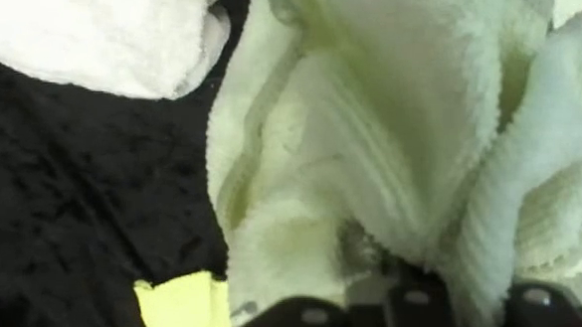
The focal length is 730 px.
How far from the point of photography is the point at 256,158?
6.30 inches

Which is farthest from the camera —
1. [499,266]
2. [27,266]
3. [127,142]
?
[27,266]

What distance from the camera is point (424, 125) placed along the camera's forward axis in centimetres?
13.3

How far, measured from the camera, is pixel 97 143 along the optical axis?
0.387 m

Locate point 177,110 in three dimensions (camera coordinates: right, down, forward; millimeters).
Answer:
(-58, -27, 375)

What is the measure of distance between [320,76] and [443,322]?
55 millimetres

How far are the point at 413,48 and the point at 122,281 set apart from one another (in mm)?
332

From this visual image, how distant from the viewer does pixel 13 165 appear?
15.59 inches

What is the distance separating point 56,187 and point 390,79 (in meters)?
0.302

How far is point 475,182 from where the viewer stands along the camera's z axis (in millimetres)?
129

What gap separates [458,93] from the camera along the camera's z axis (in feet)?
0.428

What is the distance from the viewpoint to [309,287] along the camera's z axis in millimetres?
142

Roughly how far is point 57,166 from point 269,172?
0.879 feet

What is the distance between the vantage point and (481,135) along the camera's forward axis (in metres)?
0.128

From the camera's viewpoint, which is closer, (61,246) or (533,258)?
(533,258)

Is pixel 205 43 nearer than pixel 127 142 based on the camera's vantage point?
Yes

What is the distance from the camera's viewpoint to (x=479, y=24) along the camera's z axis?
13.4 cm

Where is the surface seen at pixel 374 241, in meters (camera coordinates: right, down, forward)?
(0.016, 0.014, 0.136)

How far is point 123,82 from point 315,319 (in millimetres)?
246

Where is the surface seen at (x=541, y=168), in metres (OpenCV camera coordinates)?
(0.045, 0.001, 0.130)

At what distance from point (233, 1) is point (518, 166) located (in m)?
0.233

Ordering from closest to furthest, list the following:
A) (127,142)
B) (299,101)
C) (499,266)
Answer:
(499,266) → (299,101) → (127,142)

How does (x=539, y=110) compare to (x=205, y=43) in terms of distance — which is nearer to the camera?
(x=539, y=110)
